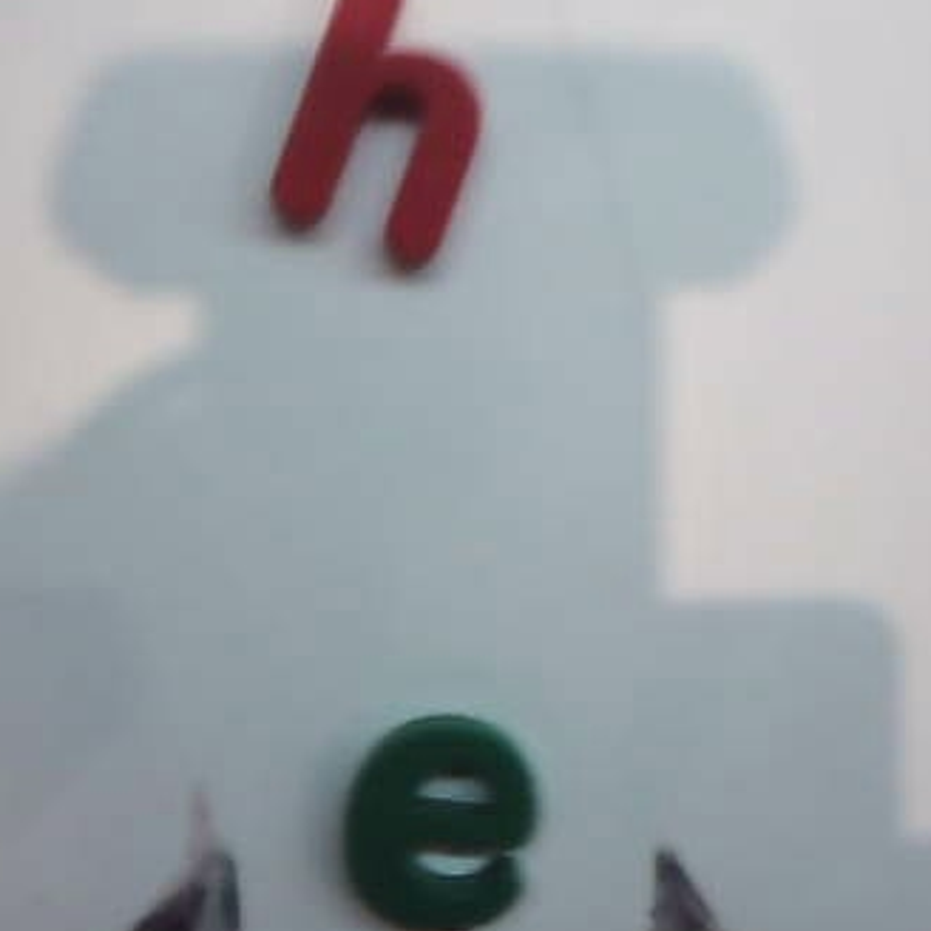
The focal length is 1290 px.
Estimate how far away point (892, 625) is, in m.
0.158
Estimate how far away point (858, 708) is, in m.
0.157
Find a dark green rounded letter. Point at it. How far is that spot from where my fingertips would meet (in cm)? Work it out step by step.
Where the fingertips would meet: at (437, 881), depth ≈ 9.6 cm
Dark green rounded letter: at (401, 824), depth ≈ 14.7 cm
Forward = object depth − fingertip depth = 14.7 − 9.6 = 5.1 cm
Right of the fingertips ≈ -0.9 cm
Down from the fingertips ≈ 1.4 cm
Straight-line distance = √(forward² + right² + down²) = √(5.1² + (-0.9)² + 1.4²) = 5.4 cm
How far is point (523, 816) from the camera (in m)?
0.149
